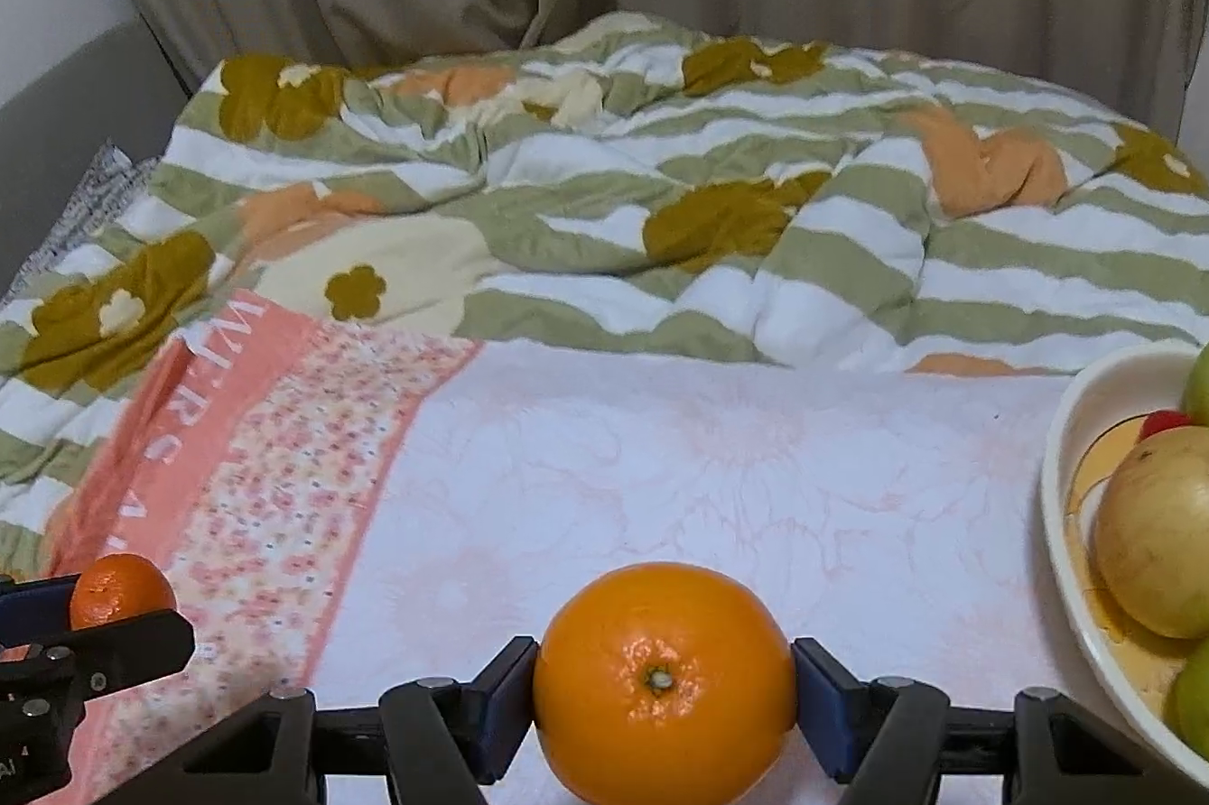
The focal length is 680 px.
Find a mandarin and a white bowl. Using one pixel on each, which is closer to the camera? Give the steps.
Mandarin: pixel (662, 675), depth: about 11.2 cm
White bowl: pixel (1139, 382), depth: about 23.2 cm
Compare the depths: 11.2 < 23.2
Closer: mandarin
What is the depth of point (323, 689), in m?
0.22
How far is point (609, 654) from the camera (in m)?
0.12
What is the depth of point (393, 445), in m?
0.28
